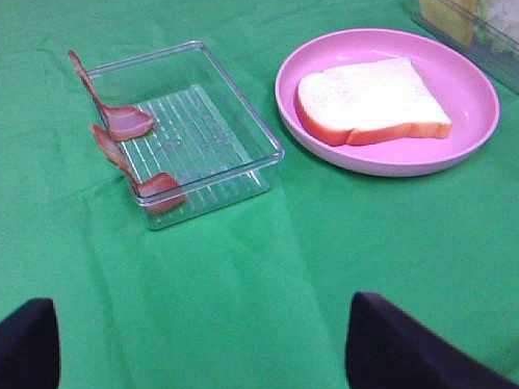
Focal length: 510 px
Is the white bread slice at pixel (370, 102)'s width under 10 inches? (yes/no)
yes
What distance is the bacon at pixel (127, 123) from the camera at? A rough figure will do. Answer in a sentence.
The z-distance from the camera to the bacon at pixel (127, 123) is 21 inches.
